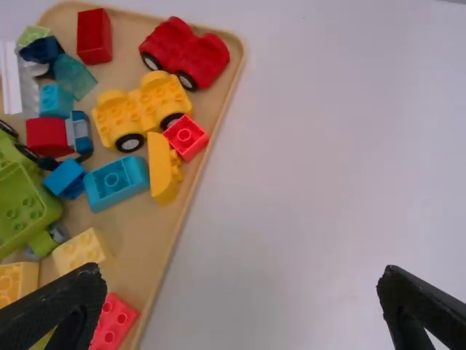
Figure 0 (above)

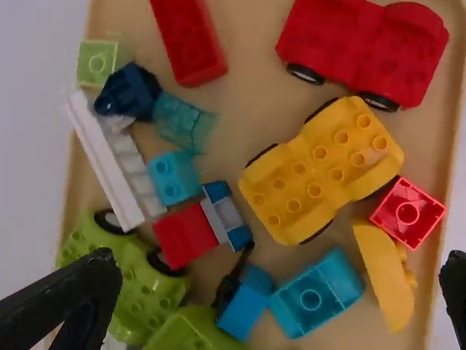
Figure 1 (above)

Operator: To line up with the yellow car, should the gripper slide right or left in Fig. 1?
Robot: right
